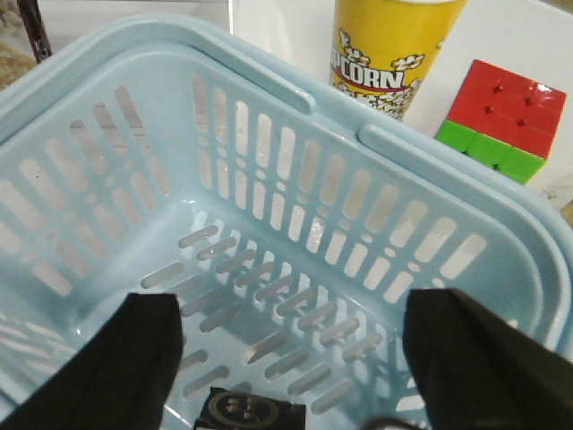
Is the spot at [324, 40] less than 100 cm away from where the picture was taken? (yes/no)
Answer: yes
In this image, is the spot at [560, 226] over 10 cm away from the camera? (yes/no)
Answer: yes
The spot at [570, 405] nearer to the lens than the spot at [94, 140]? (yes/no)
Answer: yes
Depth reading at the spot at [264, 242]? I need it in cm. Just the number.
Answer: 40.5
Could you check if the spot at [35, 185] is closer to the camera than 19 cm? (yes/no)
Answer: no
At what distance from the camera does the spot at [242, 145] appear? I need it in cm. Just the number.
Answer: 32.8
